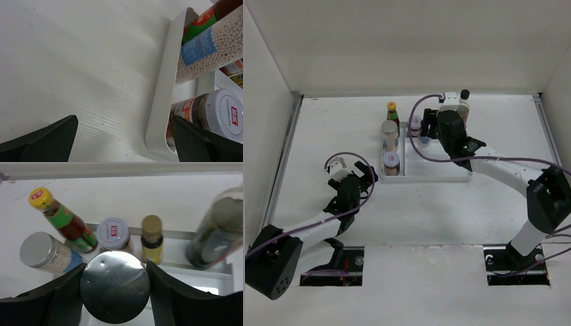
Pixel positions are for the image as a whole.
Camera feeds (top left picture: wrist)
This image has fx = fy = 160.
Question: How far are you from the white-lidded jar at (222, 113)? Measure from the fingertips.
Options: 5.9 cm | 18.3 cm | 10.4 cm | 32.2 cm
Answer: 10.4 cm

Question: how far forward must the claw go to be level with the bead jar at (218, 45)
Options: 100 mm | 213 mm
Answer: 100 mm

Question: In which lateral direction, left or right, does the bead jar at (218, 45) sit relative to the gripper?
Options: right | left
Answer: right

